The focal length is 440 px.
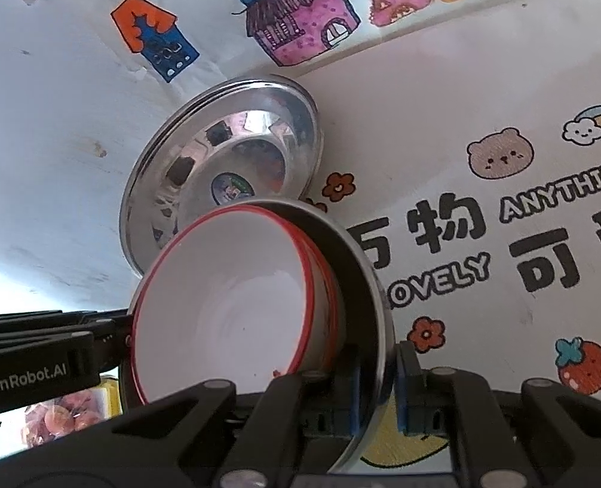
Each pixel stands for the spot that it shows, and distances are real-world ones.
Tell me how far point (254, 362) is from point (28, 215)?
16.67 inches

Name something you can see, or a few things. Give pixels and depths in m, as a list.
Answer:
- white bowls (230, 303): 0.166 m

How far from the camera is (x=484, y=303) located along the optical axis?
20.5cm

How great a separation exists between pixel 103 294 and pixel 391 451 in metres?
0.542

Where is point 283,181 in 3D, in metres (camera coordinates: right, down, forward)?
(-0.011, -0.040, 0.280)

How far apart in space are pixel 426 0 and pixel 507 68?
0.277 ft

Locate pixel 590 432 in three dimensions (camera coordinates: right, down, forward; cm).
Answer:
(5.2, 3.5, 6.3)

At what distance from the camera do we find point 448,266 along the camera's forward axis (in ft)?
0.730

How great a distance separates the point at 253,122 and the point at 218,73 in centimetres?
6.1

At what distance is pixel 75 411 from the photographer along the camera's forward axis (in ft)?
2.801

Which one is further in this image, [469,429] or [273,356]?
[273,356]

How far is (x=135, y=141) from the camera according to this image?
14.94 inches

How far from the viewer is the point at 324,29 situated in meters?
0.306

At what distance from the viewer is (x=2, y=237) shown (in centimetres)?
46.3

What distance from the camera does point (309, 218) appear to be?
5.85 inches

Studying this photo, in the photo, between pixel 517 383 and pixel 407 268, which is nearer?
pixel 517 383

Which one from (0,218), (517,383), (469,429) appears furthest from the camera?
(0,218)

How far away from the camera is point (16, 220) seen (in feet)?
1.457
